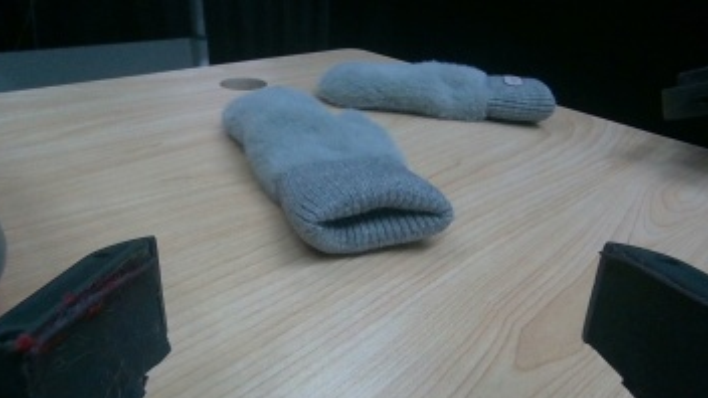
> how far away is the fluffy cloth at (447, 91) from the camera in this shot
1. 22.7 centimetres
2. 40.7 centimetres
2
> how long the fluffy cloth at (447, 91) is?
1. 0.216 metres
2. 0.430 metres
1
